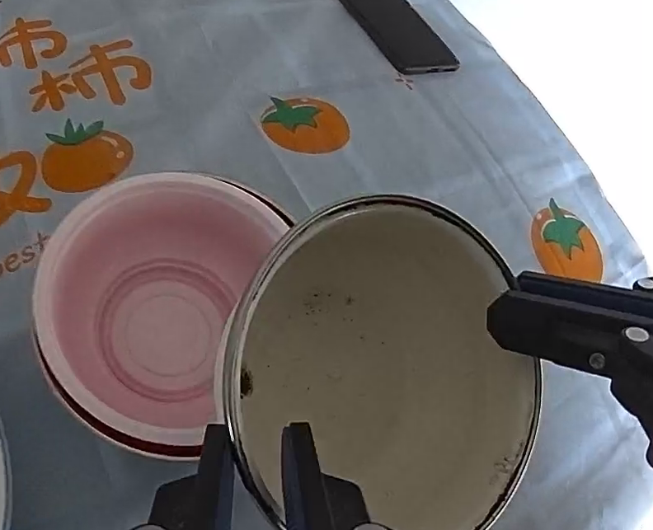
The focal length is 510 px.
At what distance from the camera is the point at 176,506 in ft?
0.28

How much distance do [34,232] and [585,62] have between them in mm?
1391

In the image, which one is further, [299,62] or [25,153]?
[299,62]

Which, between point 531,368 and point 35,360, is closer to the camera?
point 531,368

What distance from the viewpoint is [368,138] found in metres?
0.35

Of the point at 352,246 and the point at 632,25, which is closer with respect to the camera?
the point at 352,246

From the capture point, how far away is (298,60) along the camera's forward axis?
1.221 feet

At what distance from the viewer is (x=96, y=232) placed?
0.20 meters

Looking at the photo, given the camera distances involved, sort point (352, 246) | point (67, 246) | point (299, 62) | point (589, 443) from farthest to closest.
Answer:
point (299, 62)
point (589, 443)
point (67, 246)
point (352, 246)

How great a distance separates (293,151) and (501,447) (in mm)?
235

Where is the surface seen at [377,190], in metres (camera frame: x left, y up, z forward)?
(-0.034, 0.049, 0.335)

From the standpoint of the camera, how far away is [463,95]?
1.382 feet

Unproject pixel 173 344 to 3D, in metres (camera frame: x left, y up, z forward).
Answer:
(0.073, -0.038, 0.232)

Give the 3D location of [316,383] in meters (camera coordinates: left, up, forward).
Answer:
(0.003, -0.037, 0.154)

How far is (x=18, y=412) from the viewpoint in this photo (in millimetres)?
203

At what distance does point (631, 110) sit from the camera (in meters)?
1.09

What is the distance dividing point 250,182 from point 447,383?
0.620ft

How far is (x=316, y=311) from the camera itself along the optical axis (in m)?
0.15

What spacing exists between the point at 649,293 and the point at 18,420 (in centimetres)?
26.6

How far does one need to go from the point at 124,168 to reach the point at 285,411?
0.653 ft

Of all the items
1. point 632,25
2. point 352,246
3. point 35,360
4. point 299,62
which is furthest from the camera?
point 632,25

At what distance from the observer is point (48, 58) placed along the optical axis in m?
0.30

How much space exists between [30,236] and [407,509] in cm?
23.3
